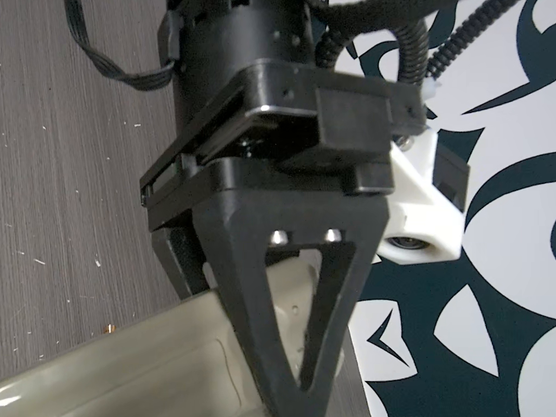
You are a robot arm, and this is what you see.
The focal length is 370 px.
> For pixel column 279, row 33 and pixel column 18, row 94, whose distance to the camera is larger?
pixel column 18, row 94
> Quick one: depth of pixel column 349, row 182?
13.1 cm
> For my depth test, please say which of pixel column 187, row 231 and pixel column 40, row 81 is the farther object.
pixel column 40, row 81
